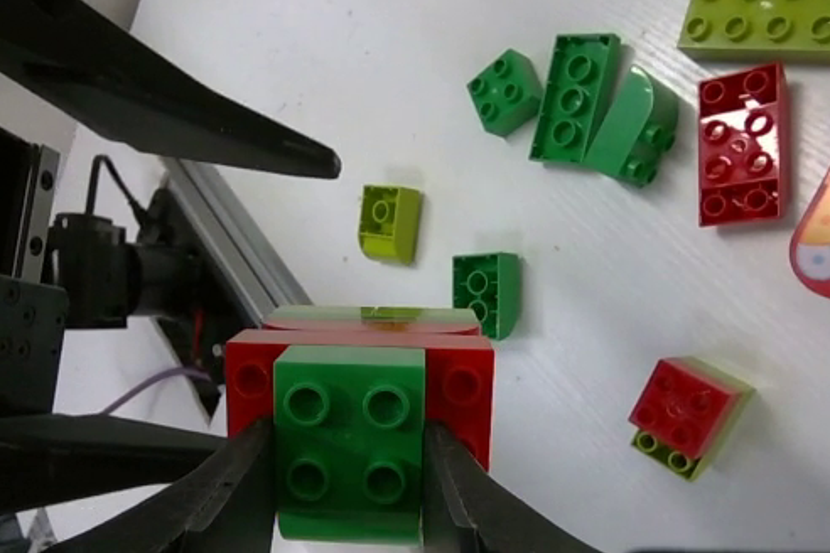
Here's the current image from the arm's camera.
| gripper opening for the square green brick at pixel (388, 208) | 3.7 cm |
| distance camera to the square green brick at pixel (388, 208) | 40.7 cm |
